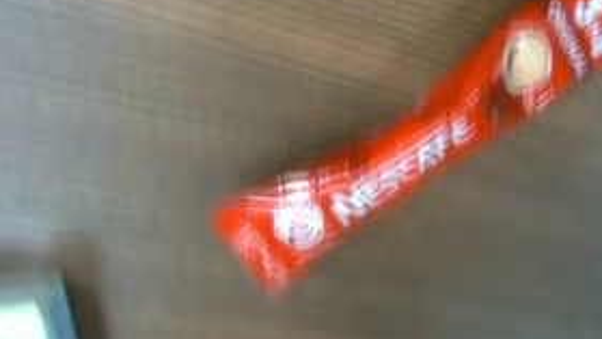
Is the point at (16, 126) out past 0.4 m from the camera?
No.

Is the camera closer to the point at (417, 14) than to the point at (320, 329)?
Yes.

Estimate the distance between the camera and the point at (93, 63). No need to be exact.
The point at (93, 63) sits about 0.21 m away.

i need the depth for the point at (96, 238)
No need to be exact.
0.23 m, roughly.

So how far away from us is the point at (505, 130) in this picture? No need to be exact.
It's 0.22 m away.

